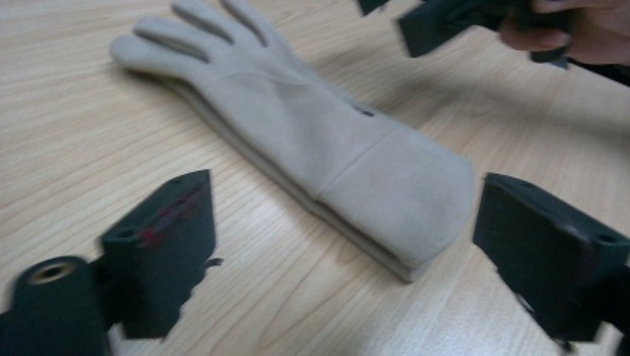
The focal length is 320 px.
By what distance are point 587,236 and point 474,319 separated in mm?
96

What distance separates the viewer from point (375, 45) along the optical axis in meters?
0.331

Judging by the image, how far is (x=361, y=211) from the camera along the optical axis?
152 mm

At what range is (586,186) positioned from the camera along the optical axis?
22.4cm

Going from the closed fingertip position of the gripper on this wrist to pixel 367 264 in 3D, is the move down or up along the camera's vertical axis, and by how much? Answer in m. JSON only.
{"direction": "down", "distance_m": 0.033}

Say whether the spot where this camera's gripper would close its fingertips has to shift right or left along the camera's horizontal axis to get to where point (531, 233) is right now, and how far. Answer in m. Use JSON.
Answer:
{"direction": "right", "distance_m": 0.040}

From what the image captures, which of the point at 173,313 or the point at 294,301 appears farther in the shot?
the point at 294,301

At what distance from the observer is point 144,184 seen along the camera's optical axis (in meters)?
0.160

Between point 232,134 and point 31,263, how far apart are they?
108mm

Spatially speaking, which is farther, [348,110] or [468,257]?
[348,110]

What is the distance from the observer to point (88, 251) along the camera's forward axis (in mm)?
132

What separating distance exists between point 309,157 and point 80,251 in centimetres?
11.0

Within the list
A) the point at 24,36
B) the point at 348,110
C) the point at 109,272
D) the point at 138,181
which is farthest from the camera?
the point at 24,36

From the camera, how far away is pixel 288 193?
0.173m

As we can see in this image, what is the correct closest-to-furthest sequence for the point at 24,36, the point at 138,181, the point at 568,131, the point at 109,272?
the point at 109,272, the point at 138,181, the point at 24,36, the point at 568,131

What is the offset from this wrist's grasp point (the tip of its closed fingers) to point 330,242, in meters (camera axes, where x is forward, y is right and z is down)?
(0.042, -0.002, 0.024)

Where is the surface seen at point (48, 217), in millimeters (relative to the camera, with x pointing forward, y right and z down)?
(139, -116, 17)

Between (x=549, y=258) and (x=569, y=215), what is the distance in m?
0.010

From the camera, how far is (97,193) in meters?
0.152

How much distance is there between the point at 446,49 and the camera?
355mm

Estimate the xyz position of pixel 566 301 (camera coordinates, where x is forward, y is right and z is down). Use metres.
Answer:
(0.064, 0.051, 0.025)

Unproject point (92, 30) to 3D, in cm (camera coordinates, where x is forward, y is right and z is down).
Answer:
(25.6, -17.8, -11.9)

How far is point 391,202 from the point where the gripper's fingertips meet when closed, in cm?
5.1

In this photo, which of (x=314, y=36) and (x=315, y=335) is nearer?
(x=315, y=335)

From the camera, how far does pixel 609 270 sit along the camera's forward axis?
0.060m

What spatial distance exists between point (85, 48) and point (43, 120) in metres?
0.088

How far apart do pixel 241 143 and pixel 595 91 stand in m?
0.387
